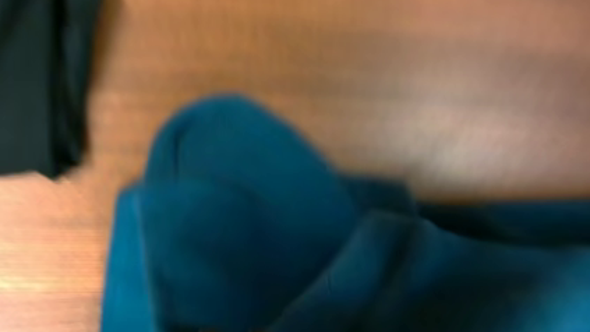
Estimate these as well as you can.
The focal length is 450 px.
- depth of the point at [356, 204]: 36 centimeters
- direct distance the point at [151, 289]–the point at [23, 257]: 9 centimeters
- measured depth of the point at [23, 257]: 28 centimeters
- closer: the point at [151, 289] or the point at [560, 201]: The point at [151, 289]
